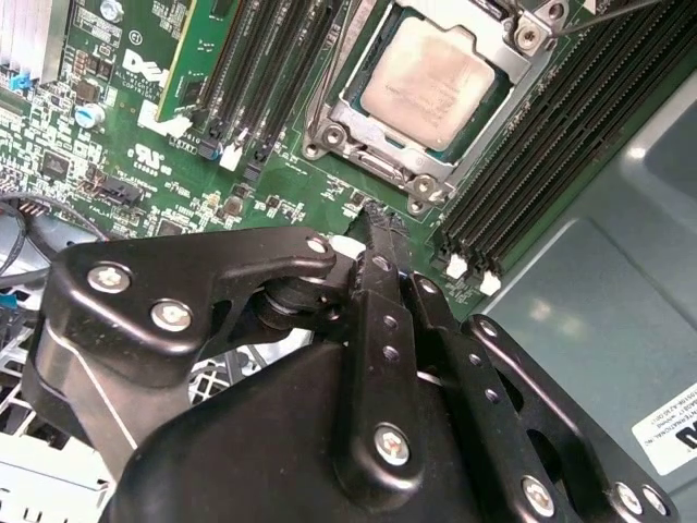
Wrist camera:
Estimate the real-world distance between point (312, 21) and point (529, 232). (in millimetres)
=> approx. 138 mm
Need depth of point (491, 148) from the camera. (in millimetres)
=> approx. 191 mm
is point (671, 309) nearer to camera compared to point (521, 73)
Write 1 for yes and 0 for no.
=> 1
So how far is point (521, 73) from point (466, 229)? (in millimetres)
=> approx. 72 mm
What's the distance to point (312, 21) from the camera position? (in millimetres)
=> approx. 164 mm
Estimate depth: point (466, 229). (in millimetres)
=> approx. 208 mm
